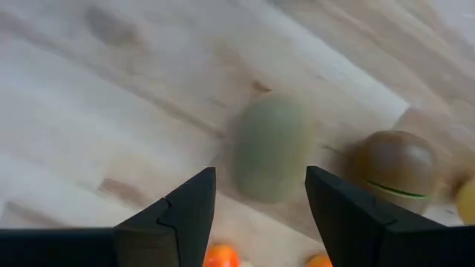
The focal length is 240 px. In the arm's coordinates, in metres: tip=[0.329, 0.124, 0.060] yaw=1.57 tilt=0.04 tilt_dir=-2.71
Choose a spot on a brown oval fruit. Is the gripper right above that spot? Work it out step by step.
Brown oval fruit: pixel (394, 165)
Going straight down, the gripper lands at: (258, 129)
Error right in the picture ≈ 0.084 m
Error up in the picture ≈ -0.013 m
Picture right, in the arm's axes = (cos(yaw), sin(yaw)) = (cos(1.57), sin(1.57)) = (0.001, 1.000)
Picture up, in the arm's axes = (-sin(yaw), cos(yaw)) = (-1.000, 0.001)
Move = error right * picture right + error up * picture up = 0.084 * (0.001, 1.000) + (-0.013) * (-1.000, 0.001) = (0.013, 0.084) m
Target = tip + move = (0.329, 0.124) + (0.013, 0.084) = (0.342, 0.208) m
Distance to move = sqrt(0.013^2 + 0.084^2) = 0.085 m
Lined up (within 0.02 m)? 0.085 >= 0.02, so no
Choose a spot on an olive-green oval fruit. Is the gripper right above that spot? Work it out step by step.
Olive-green oval fruit: pixel (270, 146)
Going straight down, the gripper lands at: (258, 129)
Error right in the picture ≈ 0.010 m
Error up in the picture ≈ -0.014 m
Picture right, in the arm's axes = (cos(yaw), sin(yaw)) = (cos(1.57), sin(1.57)) = (0.001, 1.000)
Picture up, in the arm's axes = (-sin(yaw), cos(yaw)) = (-1.000, 0.001)
Move = error right * picture right + error up * picture up = 0.010 * (0.001, 1.000) + (-0.014) * (-1.000, 0.001) = (0.014, 0.010) m
Target = tip + move = (0.329, 0.124) + (0.014, 0.010) = (0.343, 0.134) m
Distance to move = sqrt(0.014^2 + 0.010^2) = 0.017 m
Lined up (within 0.02 m)? 0.017 < 0.02, so yes
